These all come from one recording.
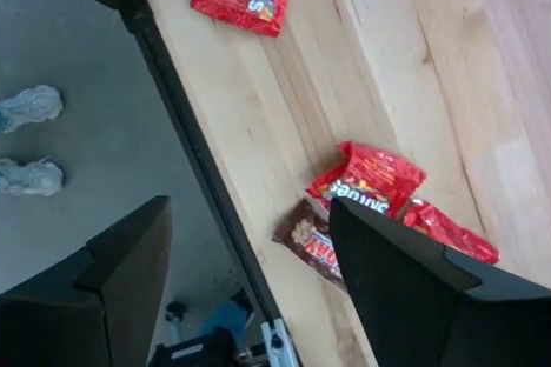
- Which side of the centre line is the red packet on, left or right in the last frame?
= right
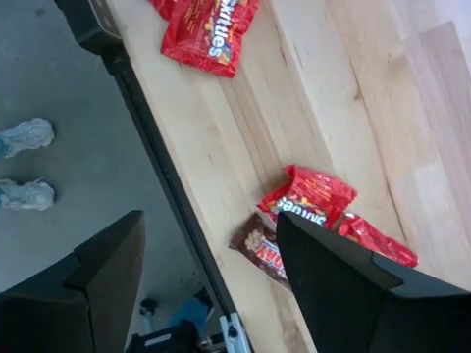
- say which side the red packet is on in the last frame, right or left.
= right
